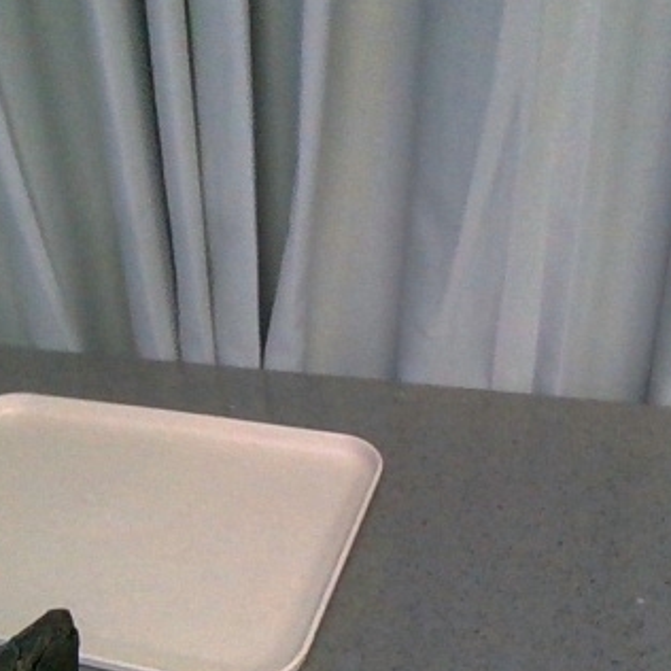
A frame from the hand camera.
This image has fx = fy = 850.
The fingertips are 9.4 in off the table.
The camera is 12.2 in above the table.
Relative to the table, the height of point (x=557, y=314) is 2.8 in.
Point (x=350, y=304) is 2.4 in above the table.
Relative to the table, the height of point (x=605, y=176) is 6.6 in.
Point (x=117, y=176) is 6.1 in above the table.
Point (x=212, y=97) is 8.4 in above the table.
